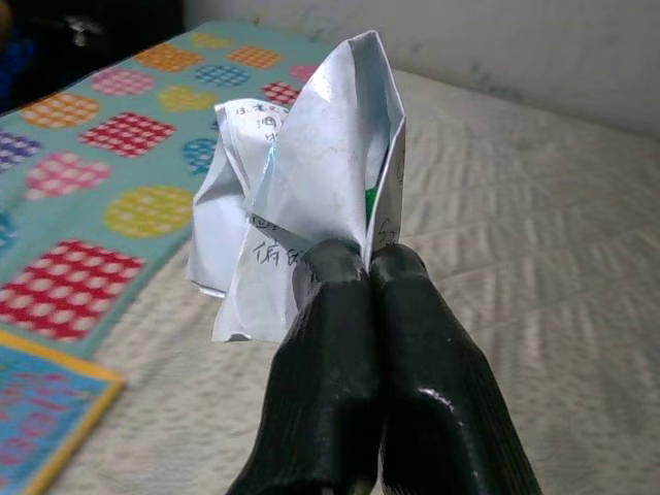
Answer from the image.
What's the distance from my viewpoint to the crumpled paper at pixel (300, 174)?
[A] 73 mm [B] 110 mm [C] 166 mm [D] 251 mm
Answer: B
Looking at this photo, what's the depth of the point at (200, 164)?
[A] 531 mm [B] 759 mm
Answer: B
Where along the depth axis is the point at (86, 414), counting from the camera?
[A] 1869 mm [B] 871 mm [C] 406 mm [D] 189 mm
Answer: C
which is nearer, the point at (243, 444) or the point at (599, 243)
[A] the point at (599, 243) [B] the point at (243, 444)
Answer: B
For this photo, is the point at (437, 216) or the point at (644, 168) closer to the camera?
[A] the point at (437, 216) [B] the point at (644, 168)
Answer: A
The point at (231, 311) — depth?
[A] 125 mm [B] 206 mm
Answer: A
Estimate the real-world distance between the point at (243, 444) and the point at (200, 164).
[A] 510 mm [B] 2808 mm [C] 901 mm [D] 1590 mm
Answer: A
